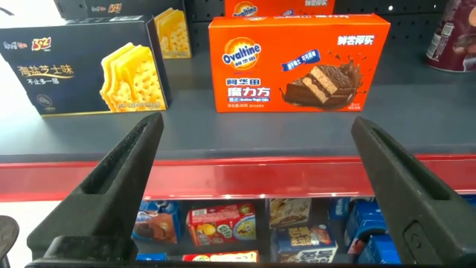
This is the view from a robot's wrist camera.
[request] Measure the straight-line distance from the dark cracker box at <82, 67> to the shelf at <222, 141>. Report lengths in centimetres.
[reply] 17.3 cm.
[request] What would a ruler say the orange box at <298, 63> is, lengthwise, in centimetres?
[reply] 17.2 cm.
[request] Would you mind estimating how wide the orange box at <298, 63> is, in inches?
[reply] 4.0 in.
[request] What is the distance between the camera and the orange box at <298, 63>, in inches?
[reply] 10.0 in.
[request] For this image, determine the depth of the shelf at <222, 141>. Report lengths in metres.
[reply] 0.249 m.
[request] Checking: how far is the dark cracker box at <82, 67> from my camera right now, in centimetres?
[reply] 26.0 cm.
